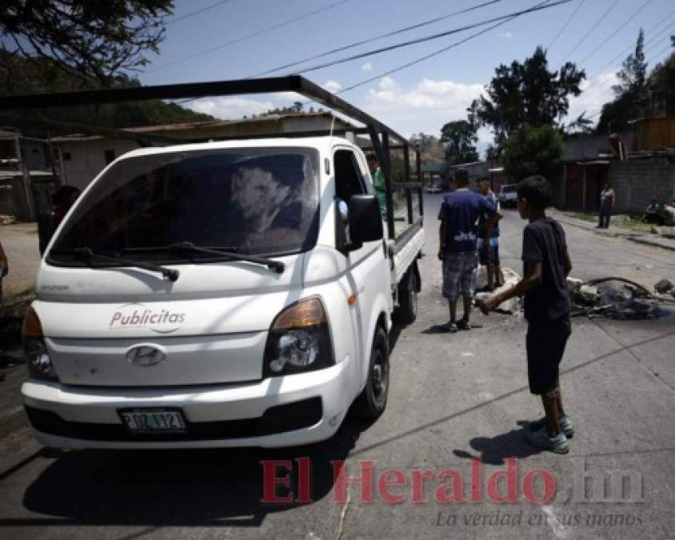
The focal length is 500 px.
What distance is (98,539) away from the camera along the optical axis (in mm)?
2674

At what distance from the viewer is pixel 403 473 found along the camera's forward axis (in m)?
3.13

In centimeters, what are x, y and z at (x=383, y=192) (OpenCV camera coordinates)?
(50, -85, 552)

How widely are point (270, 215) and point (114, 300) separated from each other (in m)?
1.00

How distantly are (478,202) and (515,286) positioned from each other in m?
2.95

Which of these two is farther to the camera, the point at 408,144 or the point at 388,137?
the point at 408,144

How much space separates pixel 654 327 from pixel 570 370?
1.95 meters

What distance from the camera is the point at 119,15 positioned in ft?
26.9

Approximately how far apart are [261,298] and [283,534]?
4.05 ft

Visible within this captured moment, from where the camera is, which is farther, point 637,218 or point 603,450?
point 637,218

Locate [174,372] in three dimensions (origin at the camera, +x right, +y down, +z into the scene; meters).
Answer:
(-0.85, 0.54, 2.64)

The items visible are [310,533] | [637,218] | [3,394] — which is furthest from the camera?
[637,218]

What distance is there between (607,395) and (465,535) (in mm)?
2194

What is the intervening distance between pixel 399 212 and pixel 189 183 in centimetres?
418

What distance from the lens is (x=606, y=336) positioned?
562 cm

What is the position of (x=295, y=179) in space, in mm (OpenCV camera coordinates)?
(-267, -576, 3211)

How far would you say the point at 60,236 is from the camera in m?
3.27

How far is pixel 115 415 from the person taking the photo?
267 centimetres

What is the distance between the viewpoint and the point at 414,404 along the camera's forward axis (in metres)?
4.12

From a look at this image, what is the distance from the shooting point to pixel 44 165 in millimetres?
37969

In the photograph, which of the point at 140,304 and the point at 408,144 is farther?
the point at 408,144

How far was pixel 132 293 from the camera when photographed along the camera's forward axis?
279 cm

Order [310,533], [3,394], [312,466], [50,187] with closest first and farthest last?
[310,533]
[312,466]
[3,394]
[50,187]
